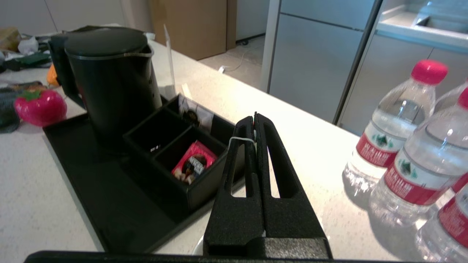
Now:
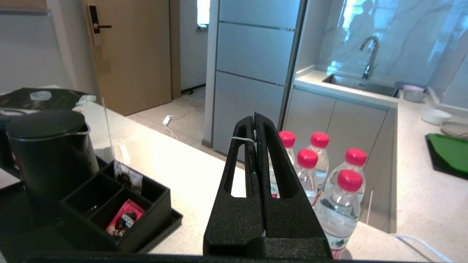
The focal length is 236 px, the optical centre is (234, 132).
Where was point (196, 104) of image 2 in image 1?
[252, 56]
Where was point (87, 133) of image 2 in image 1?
[149, 55]
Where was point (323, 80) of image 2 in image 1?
[417, 23]
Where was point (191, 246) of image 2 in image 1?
hidden
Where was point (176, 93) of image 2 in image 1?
[230, 43]
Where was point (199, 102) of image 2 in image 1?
[254, 53]
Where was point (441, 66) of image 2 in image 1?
out of view
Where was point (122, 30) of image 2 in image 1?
out of view
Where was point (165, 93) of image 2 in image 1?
[220, 43]
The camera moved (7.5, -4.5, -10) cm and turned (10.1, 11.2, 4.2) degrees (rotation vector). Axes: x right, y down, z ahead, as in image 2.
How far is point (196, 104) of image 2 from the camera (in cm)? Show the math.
Same point in image 1: (252, 56)
Lens distortion: small
Without the rotation = (252, 56) rotated by (-10.1, -11.2, -4.2) degrees = (202, 100)
Shift in x = 202 − 196 = 6 px, too small to triangulate
Depth by eye ≈ 311.7 cm
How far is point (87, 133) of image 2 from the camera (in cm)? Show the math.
Same point in image 1: (149, 55)
Lens distortion: small
Without the rotation = (149, 55) rotated by (-10.1, -11.2, -4.2) degrees = (93, 102)
Shift in y = 102 − 133 = -31 px
Pixels from centre = 102 − 132 = -30 px
Depth = (focal length × move down − pixels from centre × move ahead) / shift = (236 × (-4.5) − (-30) × (-10)) / (-31) = (-1062 − 300) / (-31) = -1362 / (-31) = 43.9 cm
